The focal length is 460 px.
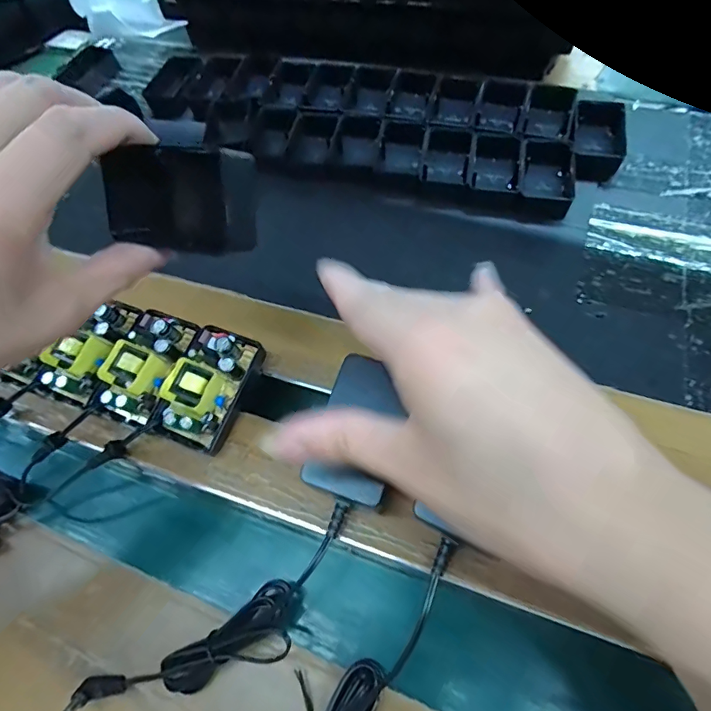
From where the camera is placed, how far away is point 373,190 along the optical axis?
417 millimetres

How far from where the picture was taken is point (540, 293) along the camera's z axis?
0.356 metres

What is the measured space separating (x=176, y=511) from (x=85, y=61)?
1.808ft

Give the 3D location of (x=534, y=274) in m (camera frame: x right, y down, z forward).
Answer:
(0.142, -0.064, 0.365)

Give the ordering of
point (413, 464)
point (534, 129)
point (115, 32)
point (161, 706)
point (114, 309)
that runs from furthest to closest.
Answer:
1. point (115, 32)
2. point (534, 129)
3. point (114, 309)
4. point (161, 706)
5. point (413, 464)

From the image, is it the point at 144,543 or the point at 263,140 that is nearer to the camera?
the point at 144,543

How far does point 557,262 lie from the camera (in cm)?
37.2

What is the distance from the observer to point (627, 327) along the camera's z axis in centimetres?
34.3

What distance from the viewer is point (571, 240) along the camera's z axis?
383mm

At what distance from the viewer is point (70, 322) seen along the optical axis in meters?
0.187

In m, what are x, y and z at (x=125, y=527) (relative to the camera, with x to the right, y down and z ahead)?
(-0.180, 0.135, 0.360)

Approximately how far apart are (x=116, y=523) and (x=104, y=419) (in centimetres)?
12.5

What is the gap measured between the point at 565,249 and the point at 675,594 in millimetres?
322

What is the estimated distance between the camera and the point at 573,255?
37.6cm

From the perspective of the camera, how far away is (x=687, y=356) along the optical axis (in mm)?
328

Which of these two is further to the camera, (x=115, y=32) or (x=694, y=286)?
(x=115, y=32)

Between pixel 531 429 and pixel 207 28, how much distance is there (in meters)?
0.657

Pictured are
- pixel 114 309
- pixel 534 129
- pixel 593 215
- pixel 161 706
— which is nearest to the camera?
pixel 161 706

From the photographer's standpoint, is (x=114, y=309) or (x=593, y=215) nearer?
(x=114, y=309)

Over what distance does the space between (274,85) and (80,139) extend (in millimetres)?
387

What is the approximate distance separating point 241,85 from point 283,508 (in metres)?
0.480

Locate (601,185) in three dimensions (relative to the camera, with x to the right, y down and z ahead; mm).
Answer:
(220, -152, 410)

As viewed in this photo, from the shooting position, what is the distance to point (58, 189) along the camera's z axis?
0.540ft
